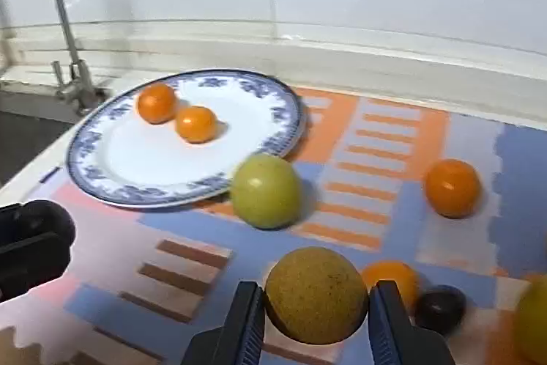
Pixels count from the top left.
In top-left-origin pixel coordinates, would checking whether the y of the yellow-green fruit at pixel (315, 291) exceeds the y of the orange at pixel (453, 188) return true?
Yes

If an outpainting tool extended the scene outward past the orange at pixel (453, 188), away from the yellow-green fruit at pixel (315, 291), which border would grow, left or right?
Right

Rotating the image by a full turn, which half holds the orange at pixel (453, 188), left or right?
Right

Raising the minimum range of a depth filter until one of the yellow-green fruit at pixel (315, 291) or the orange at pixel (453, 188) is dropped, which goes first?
The yellow-green fruit

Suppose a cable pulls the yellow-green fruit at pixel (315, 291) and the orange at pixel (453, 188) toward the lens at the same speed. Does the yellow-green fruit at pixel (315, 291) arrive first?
Yes

